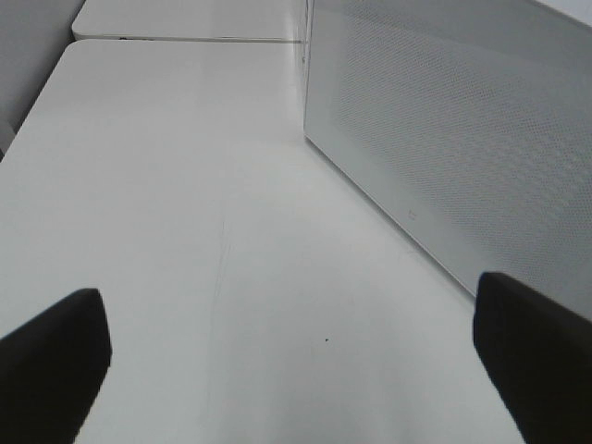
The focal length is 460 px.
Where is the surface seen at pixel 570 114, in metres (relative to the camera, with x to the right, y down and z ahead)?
(0.151, -0.048, 0.253)

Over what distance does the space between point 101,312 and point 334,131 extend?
1.248 feet

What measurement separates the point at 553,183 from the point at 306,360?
0.714 feet

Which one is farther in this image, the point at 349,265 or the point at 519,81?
the point at 349,265

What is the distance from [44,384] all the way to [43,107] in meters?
0.586

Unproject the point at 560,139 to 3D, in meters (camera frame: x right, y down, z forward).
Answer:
(0.152, -0.036, 0.264)

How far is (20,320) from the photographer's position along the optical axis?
1.267ft

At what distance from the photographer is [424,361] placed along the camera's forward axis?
1.188 feet

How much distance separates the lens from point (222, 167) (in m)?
0.512

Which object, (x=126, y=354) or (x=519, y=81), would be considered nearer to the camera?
(x=519, y=81)

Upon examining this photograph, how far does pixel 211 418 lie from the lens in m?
0.334

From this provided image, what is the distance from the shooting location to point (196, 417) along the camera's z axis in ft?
1.099

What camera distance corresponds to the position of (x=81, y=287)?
1.341ft

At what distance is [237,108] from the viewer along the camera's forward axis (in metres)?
0.583

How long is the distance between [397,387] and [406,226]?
15.0cm

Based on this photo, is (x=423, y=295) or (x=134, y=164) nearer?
(x=423, y=295)

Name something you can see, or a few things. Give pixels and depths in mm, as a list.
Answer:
- white perforated microwave panel (462, 139): 326 mm

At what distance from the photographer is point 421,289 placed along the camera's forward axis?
0.405 m
